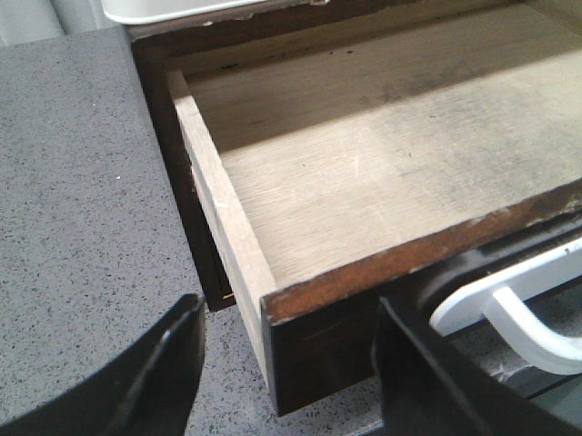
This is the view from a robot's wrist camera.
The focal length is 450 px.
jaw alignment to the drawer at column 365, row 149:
5 cm right, 1 cm up
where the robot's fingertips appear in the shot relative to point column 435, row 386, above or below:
above
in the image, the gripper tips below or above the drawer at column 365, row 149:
below
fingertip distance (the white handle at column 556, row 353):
7 cm
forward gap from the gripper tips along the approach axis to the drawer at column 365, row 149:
16 cm
